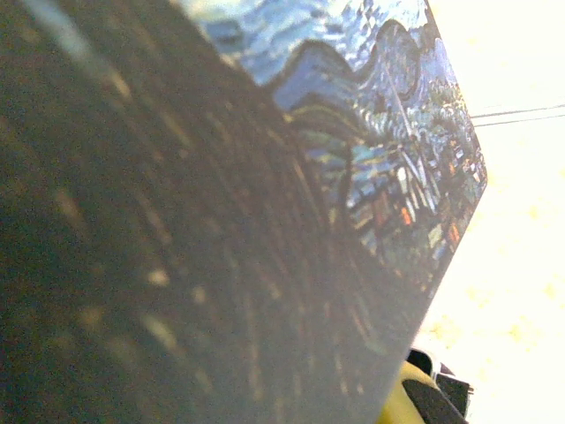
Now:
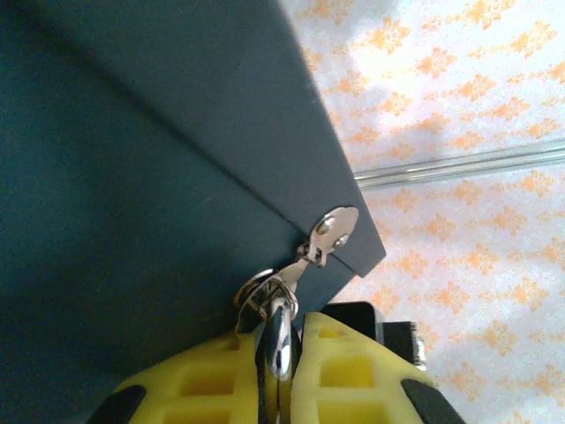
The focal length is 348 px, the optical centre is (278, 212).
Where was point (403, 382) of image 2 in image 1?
on the gripper
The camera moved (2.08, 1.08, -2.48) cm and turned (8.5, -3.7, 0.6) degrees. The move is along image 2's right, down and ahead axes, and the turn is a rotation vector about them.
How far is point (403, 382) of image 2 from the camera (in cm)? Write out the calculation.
Same point in image 1: it moves with the camera, so can't triangulate
Depth by eye: about 6.1 cm
